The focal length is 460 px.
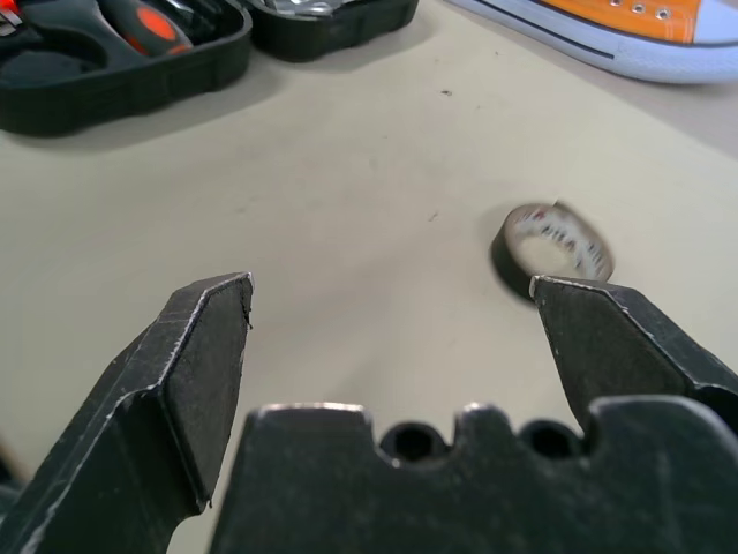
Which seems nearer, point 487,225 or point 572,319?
point 572,319

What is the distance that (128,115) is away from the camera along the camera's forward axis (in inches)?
9.94

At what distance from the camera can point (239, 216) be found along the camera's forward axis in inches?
8.82

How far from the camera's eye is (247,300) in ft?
0.326

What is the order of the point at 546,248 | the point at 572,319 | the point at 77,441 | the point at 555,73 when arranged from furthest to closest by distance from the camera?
the point at 555,73 > the point at 546,248 > the point at 572,319 > the point at 77,441

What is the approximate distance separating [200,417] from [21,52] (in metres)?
0.274

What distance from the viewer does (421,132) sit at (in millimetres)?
295

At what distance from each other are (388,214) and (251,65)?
150mm

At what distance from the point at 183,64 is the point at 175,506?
25.0cm

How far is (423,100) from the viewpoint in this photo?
1.037ft

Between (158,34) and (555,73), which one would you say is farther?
(555,73)

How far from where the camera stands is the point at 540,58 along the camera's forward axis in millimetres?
388

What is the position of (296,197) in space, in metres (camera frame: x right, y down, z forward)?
(-0.035, -0.041, 0.239)

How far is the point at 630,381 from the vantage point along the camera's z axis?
6.9 cm

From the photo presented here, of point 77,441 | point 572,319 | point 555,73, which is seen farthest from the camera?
point 555,73

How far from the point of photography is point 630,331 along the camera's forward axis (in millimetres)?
69

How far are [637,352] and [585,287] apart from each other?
0.057 ft

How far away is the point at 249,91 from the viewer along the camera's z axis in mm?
286

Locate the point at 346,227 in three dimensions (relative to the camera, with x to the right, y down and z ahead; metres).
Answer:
(-0.008, -0.024, 0.233)

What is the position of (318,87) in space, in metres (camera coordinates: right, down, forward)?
(-0.029, -0.126, 0.303)

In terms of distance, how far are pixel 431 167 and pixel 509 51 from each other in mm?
188

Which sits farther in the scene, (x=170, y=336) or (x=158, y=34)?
(x=158, y=34)

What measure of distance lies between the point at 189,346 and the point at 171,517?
0.024 m
